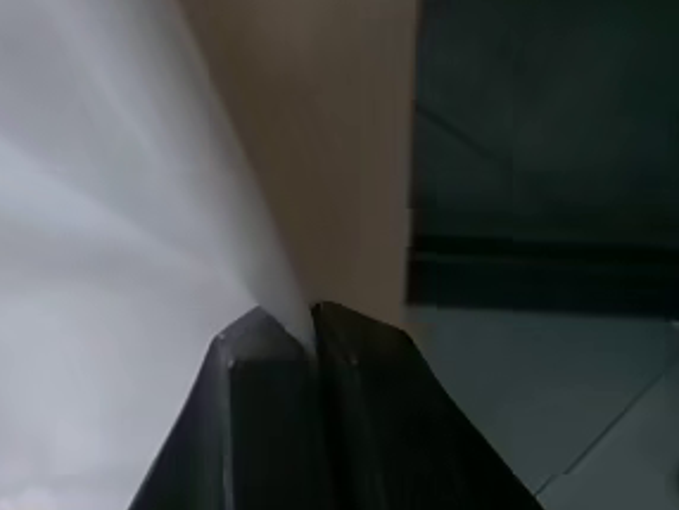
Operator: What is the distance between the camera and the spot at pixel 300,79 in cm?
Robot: approx. 13.1 centimetres
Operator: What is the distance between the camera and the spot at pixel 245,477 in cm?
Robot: approx. 6.7 centimetres
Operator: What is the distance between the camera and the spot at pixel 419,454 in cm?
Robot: approx. 7.1 centimetres
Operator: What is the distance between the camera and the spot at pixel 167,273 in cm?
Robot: approx. 10.8 centimetres
